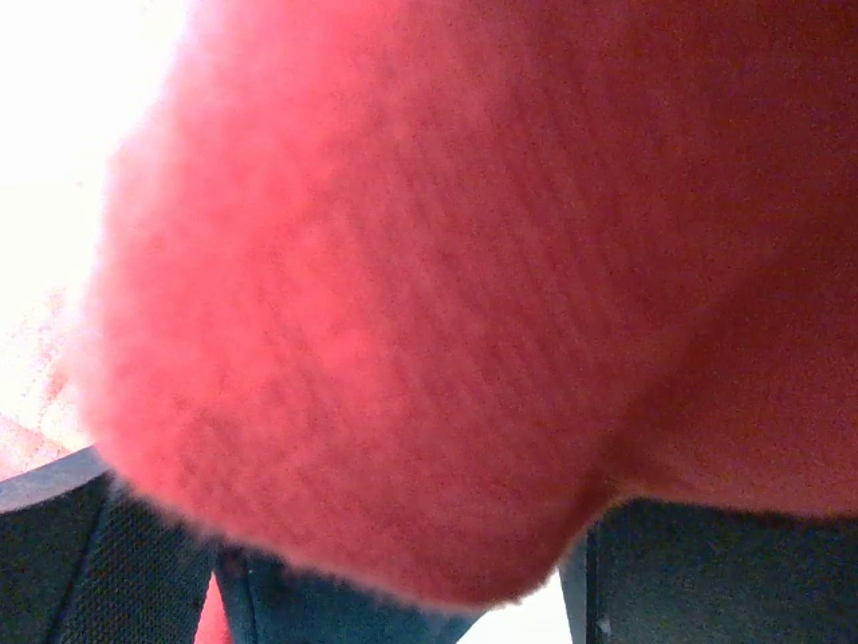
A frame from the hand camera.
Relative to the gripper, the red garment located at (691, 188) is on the right.
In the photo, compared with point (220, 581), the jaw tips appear higher.
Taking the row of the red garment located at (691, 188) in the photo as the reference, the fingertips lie below it.
